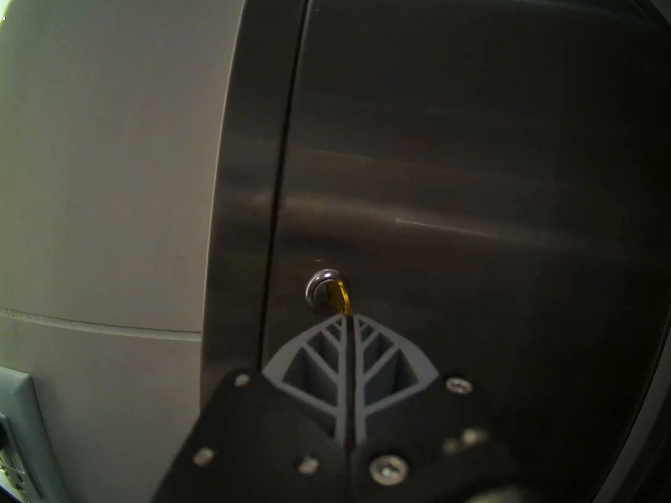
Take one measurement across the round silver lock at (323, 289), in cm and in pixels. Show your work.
Physical span ≈ 2.1 cm
Edges: (318, 313), (328, 269)
Span in the image = √((328 − 318)² + (313 − 269)²) = 45 px
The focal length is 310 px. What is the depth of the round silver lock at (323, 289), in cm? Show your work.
Distance from the camera = focal length × physical span ÷ span in the image = 310 × 2.1 ÷ 45 = 14.5 cm
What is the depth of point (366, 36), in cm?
12.8
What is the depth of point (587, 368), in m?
0.212
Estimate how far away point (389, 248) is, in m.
0.146
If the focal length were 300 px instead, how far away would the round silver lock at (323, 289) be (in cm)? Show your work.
Distance from the camera = focal length × physical span ÷ span in the image = 300 × 2.1 ÷ 45 = 14.0 cm
